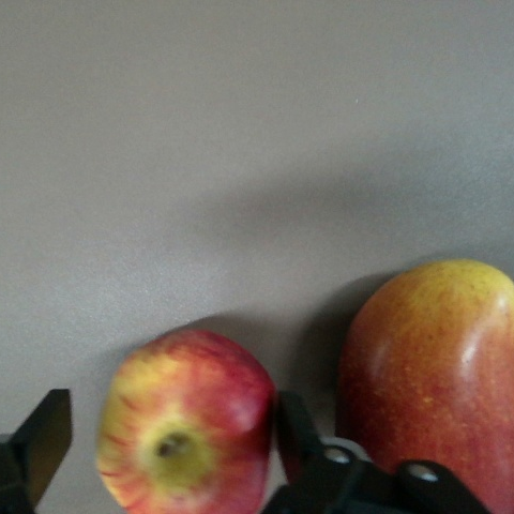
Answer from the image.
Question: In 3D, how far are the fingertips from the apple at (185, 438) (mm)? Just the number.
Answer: 24

